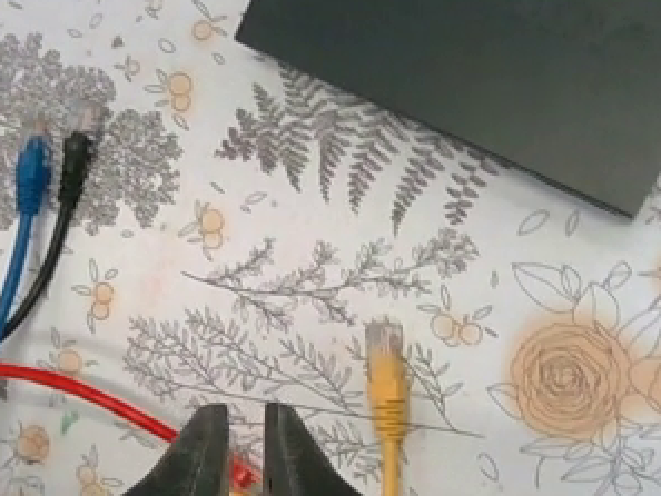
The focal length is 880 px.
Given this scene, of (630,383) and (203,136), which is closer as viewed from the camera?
(630,383)

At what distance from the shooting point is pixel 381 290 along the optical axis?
340 millimetres

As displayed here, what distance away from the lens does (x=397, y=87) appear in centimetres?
31.5

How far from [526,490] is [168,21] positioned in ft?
0.782

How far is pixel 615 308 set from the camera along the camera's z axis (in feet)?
1.029

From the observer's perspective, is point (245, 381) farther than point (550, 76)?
Yes

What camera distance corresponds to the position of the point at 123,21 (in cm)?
38.2

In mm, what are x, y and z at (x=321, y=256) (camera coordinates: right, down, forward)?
(-4, 4, 349)

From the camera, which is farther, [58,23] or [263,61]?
[58,23]

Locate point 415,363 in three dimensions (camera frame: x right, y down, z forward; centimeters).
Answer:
(3.2, 4.4, 33.5)

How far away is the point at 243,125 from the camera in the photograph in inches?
14.23

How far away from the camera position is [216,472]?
11.3 centimetres

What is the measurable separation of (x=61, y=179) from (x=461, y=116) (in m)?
0.179

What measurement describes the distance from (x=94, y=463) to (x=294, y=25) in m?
0.207

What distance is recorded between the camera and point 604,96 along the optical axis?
294 mm

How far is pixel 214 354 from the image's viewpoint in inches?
14.24

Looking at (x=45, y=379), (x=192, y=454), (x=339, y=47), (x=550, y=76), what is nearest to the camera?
(x=192, y=454)

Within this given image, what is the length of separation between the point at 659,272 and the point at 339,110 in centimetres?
13.2

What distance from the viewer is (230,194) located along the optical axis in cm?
36.2

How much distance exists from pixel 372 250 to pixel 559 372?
0.082m

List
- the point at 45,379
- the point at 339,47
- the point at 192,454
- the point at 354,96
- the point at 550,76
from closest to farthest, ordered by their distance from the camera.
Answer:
the point at 192,454 → the point at 550,76 → the point at 339,47 → the point at 354,96 → the point at 45,379

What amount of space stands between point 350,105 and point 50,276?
6.16 inches

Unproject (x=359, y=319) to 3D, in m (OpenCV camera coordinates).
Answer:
(0.011, 0.028, 0.343)
